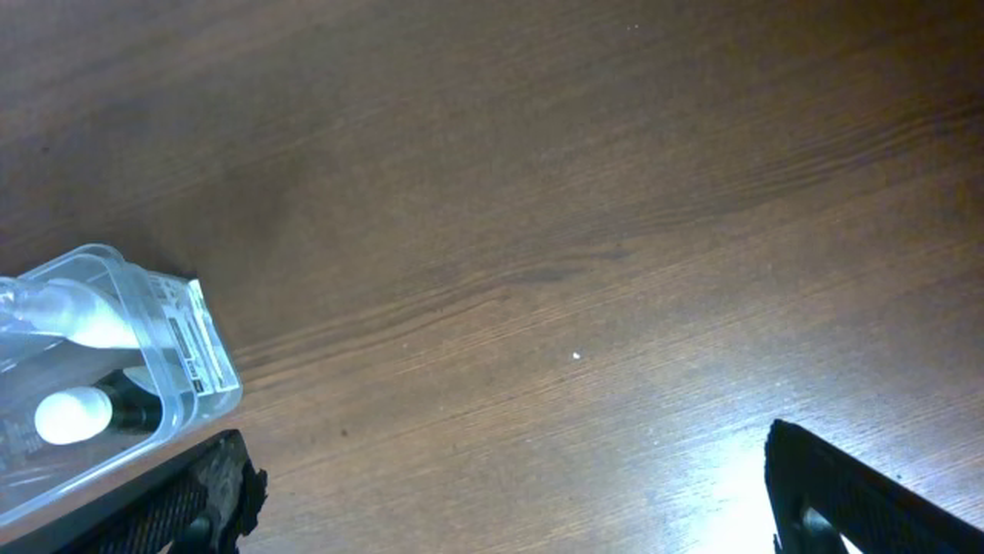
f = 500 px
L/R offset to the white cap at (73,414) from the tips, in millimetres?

left: 237 mm

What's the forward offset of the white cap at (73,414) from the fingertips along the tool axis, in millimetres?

roughly 149 mm

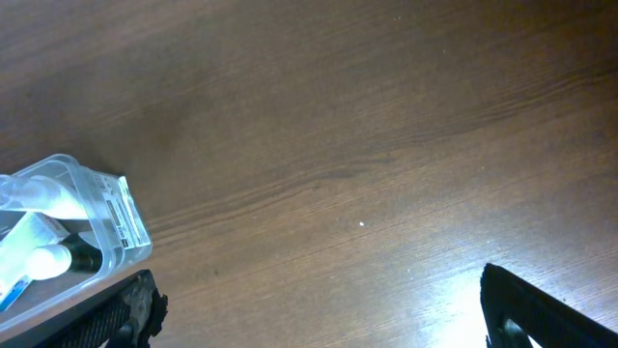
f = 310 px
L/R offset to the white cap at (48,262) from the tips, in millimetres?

left: 236 mm

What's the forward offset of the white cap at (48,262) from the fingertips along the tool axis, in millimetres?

roughly 151 mm

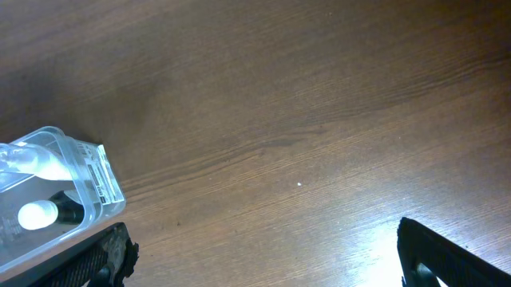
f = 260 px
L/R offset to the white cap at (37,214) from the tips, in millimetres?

left: 237 mm

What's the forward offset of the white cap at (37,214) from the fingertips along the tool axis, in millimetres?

roughly 150 mm

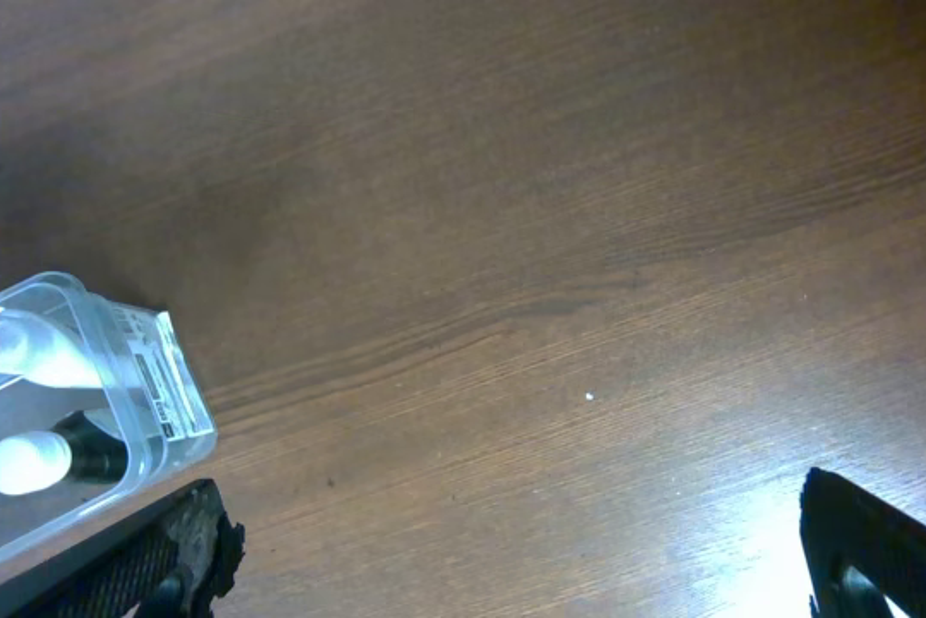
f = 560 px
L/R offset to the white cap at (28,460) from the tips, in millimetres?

left: 237 mm

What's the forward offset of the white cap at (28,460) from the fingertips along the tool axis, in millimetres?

roughly 150 mm

